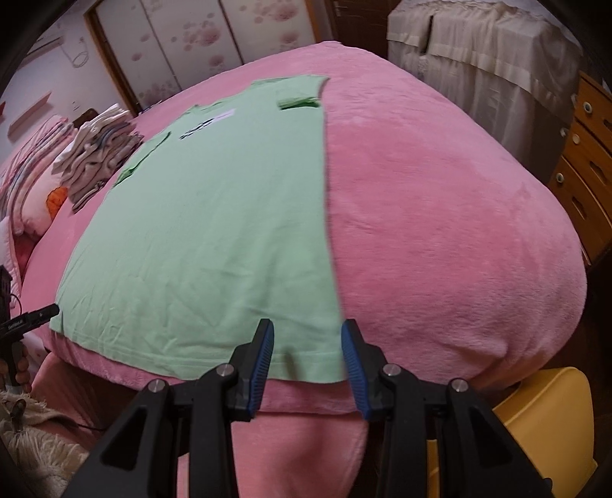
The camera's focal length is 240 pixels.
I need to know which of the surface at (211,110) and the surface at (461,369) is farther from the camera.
the surface at (211,110)
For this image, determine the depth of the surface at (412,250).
13.1 cm
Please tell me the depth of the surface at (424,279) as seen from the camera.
12.1 cm
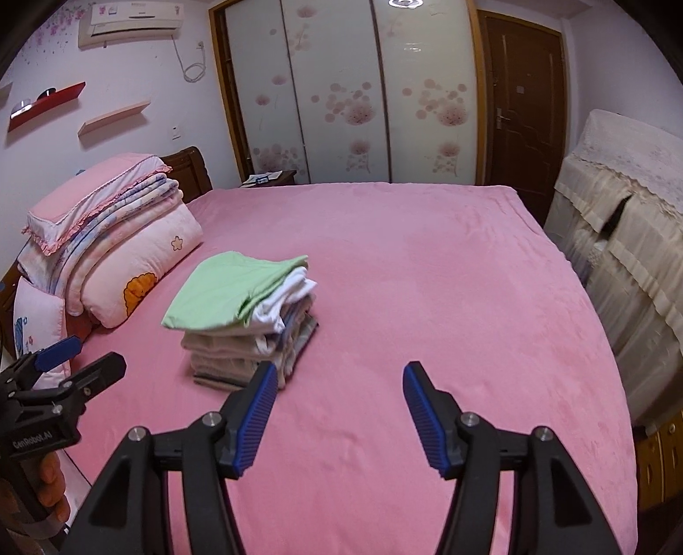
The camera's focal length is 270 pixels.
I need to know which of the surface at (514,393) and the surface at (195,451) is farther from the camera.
the surface at (514,393)
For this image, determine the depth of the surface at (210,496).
4.6 cm
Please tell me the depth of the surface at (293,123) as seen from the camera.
191.1 cm
